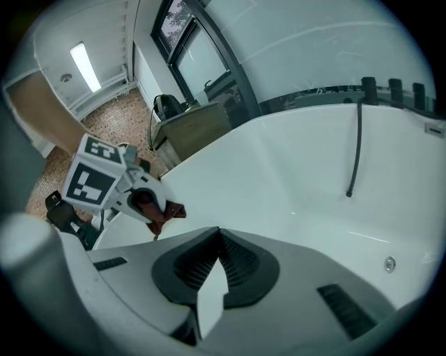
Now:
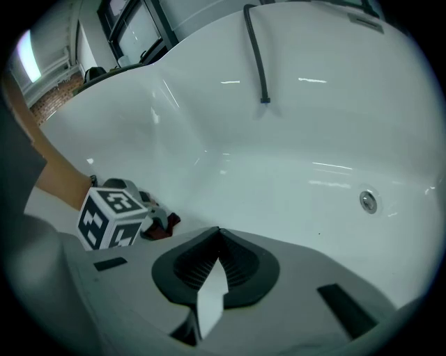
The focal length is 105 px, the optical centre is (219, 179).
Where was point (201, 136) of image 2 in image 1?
[289, 198]
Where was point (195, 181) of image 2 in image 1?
[281, 235]
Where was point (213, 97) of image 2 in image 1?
[309, 173]
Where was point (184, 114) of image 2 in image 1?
[279, 178]
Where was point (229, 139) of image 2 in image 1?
[312, 205]
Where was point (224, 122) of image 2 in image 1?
[312, 193]
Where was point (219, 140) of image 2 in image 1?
[304, 204]
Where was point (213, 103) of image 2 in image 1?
[308, 177]
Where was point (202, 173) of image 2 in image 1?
[287, 229]
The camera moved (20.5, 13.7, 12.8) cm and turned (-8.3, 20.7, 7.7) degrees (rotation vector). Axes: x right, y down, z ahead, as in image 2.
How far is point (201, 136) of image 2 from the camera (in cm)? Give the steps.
In image 1: (289, 198)
Lens distortion: too large to triangulate
Estimated depth ≈ 35.6 cm
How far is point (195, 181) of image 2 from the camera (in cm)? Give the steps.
In image 1: (281, 235)
Lens distortion: too large to triangulate
Estimated depth ≈ 33.6 cm
